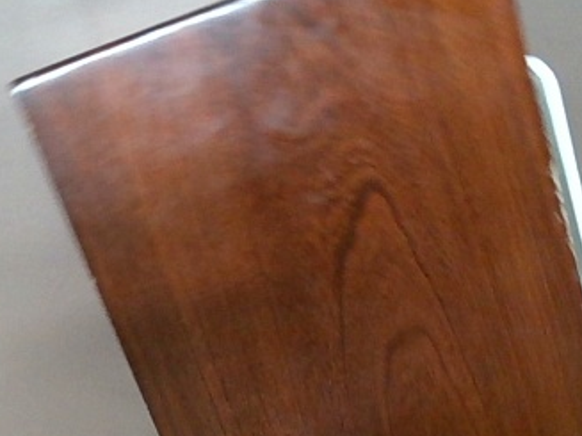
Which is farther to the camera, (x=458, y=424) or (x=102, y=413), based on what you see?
(x=102, y=413)

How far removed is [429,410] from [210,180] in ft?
0.615

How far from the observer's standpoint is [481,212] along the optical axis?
1.290 feet

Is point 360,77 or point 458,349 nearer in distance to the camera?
point 360,77

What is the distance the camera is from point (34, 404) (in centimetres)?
58.5

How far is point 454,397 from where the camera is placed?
16.38 inches

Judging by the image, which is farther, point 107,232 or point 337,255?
point 337,255

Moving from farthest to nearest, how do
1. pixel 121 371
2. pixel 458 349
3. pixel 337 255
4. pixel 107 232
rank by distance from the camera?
pixel 121 371, pixel 458 349, pixel 337 255, pixel 107 232

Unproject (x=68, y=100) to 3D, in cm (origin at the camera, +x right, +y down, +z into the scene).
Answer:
(-11.3, -6.0, 33.8)

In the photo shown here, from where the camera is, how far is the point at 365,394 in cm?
40.5

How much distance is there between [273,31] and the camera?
35.1 centimetres

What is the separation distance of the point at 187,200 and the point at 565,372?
0.797ft

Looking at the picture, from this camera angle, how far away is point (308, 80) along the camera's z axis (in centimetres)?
36.0

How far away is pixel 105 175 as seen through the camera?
350 mm

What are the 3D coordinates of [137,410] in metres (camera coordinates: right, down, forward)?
(-0.137, 0.173, 0.604)

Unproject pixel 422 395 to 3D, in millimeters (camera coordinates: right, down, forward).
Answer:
(75, 103, 412)

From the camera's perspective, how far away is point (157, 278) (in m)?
0.367

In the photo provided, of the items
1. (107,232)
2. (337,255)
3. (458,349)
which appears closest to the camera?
(107,232)

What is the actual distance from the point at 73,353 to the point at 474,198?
0.368 m

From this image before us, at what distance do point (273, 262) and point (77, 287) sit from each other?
26.1cm

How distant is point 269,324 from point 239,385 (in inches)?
1.56

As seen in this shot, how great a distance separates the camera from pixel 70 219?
1.151 feet
